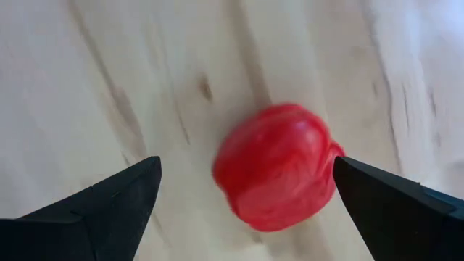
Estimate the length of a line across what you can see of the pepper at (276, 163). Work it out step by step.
Real size ≈ 9.0 cm
Edges: (246, 119), (312, 215)
Apparent size = √((312 − 246)² + (215 − 119)²) = 116 px
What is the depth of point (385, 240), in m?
0.077
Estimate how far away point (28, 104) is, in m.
0.185
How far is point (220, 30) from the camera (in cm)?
18.3
